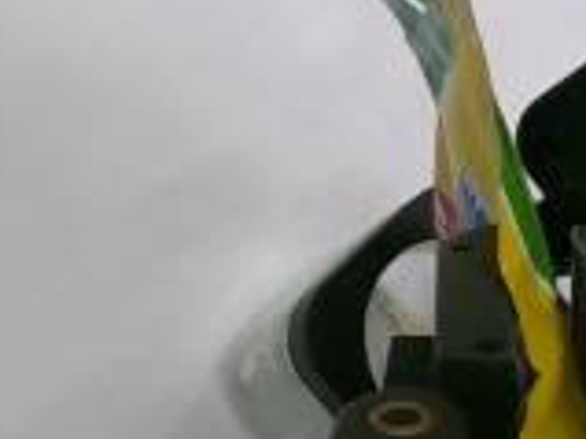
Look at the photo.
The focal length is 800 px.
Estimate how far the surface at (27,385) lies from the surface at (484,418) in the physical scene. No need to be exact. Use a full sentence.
The distance of the surface at (484,418) from the surface at (27,385) is about 0.20 m.
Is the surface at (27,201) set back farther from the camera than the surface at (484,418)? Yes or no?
yes
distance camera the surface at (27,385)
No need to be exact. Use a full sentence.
Relative to the camera, the surface at (27,385) sits at a depth of 0.25 m.
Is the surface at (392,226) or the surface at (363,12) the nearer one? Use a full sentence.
Of the surface at (392,226) and the surface at (363,12), the one in front from the camera's view is the surface at (392,226).
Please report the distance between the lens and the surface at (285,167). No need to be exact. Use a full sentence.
The picture puts the surface at (285,167) at a depth of 0.30 m.
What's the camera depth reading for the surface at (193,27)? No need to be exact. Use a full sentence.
Relative to the camera, the surface at (193,27) sits at a depth of 0.30 m.
